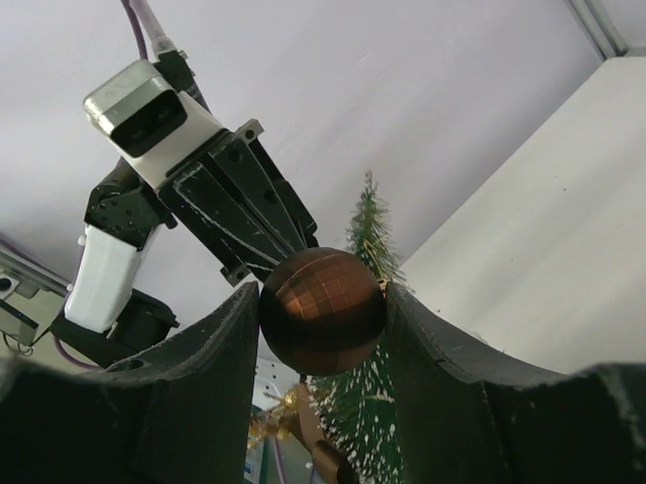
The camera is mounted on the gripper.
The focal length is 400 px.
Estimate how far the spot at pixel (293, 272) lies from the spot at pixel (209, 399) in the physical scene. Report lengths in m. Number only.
0.067
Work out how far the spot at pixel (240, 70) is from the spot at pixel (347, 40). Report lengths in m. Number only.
0.192
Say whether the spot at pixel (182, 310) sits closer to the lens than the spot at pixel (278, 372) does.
no
